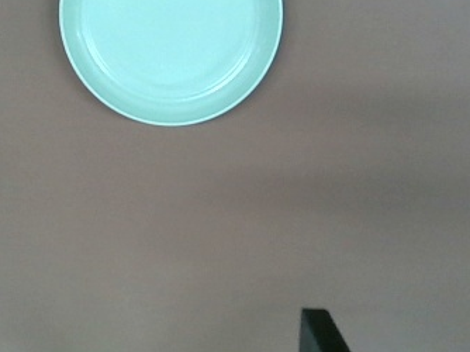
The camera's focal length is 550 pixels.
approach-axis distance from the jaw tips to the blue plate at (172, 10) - 0.35 metres.
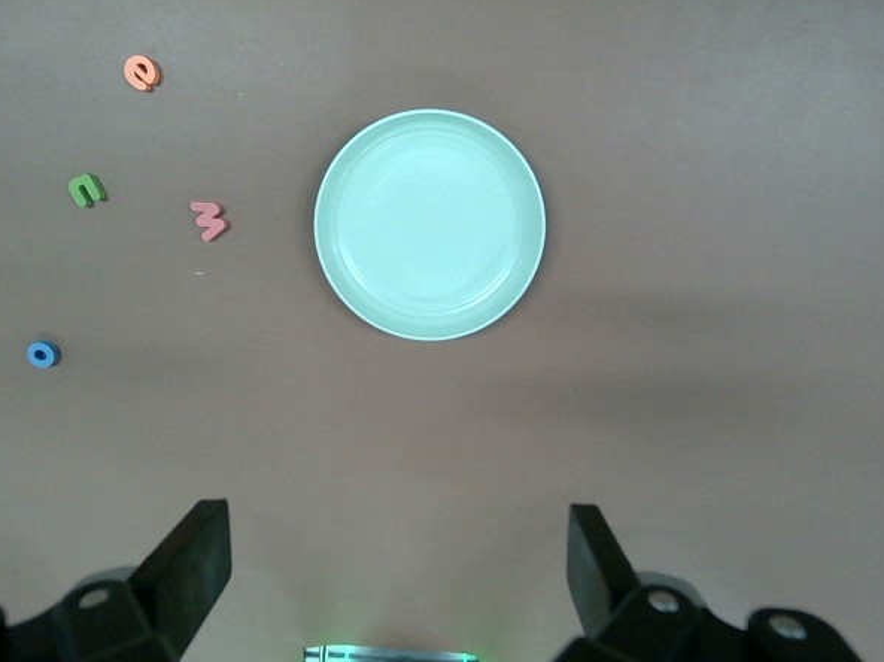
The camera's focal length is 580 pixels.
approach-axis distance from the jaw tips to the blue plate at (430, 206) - 0.36 metres.
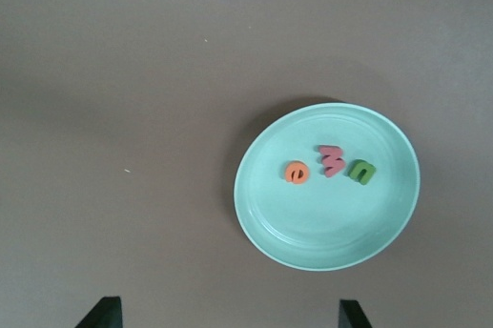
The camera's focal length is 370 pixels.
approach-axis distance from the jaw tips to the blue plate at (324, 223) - 0.27 metres.
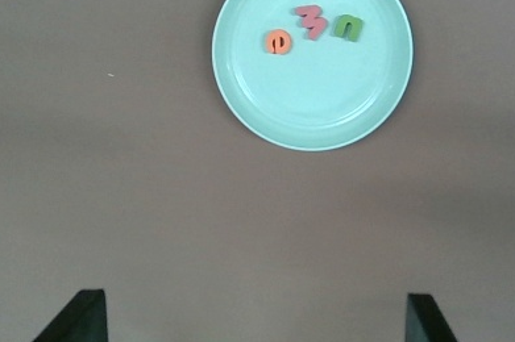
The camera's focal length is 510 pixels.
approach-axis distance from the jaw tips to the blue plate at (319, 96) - 0.38 metres.
